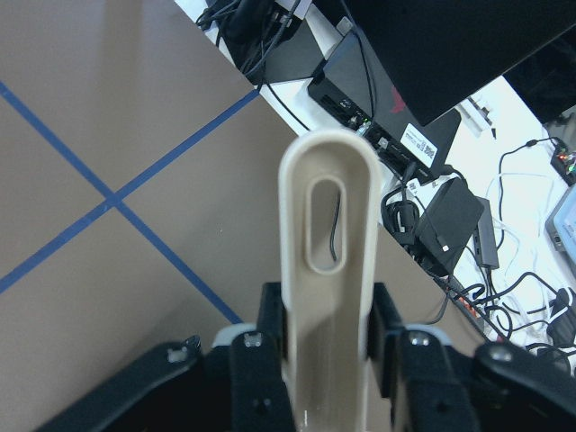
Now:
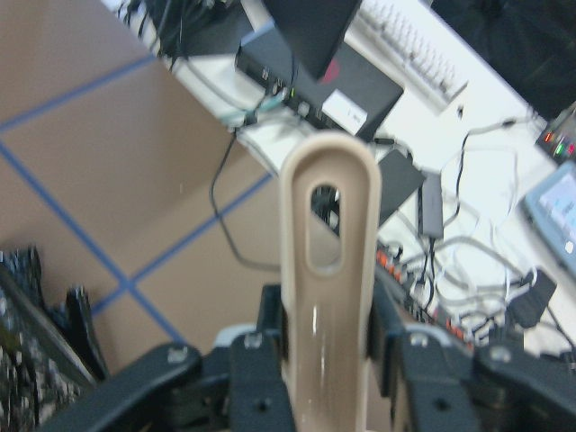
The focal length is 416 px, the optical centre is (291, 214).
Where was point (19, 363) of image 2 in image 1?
out of view
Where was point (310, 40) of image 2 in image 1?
[430, 89]
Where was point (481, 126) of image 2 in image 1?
[510, 148]
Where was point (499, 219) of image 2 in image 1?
[534, 242]
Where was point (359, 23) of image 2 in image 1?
hidden
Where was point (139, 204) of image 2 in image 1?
[263, 266]
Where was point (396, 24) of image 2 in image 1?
hidden
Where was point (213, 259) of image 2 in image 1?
hidden
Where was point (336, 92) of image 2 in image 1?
[411, 124]
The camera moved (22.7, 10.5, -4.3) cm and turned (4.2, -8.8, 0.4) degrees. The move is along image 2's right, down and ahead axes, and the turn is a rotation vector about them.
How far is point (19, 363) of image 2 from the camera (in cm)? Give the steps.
Same point in image 1: out of view, so can't triangulate
Estimated depth ≈ 37.4 cm
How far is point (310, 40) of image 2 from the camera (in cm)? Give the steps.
Same point in image 1: (430, 89)
Lens distortion: small
Corrected for the turn = (430, 89) rotated by (-4.2, 8.8, -0.4) degrees = (501, 113)
Disparity in x = 501 - 310 = 191 px
Pixels from centre = 501 - 291 = 210 px
Depth = (focal length · move right - pixels from centre · move ahead) / disparity = (416 · 22.7 - 210 · (-4.3)) / 191 = (9443.2 - (-903)) / 191 = 10346.2 / 191 = 54.2 cm
